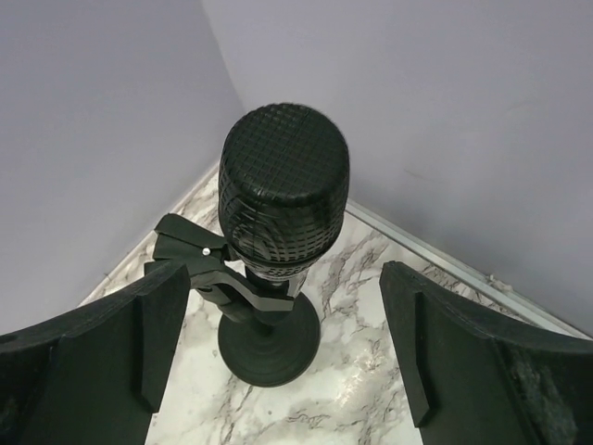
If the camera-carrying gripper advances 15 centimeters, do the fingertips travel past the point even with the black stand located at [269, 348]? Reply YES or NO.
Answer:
YES
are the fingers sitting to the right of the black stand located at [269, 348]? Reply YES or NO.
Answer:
YES
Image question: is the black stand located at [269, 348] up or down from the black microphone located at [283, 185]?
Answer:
down
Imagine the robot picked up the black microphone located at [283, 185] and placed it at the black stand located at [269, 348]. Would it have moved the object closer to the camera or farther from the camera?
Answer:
farther
